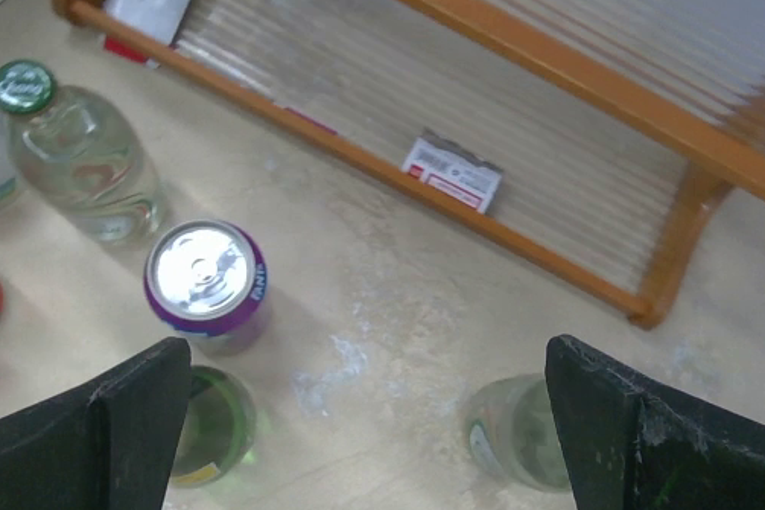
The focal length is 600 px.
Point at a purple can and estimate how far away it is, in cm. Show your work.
Pixel: (209, 276)
Opposite edges: (143, 280), (266, 280)
Span in the image = 266 - 143 = 123 px
Physical span ≈ 6.3 cm
Distance from the camera = focal length · physical span / span in the image = 600 · 6.3 / 123 = 30.7 cm
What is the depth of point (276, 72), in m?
0.463
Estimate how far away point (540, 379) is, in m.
0.322
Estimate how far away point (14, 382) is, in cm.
39.4
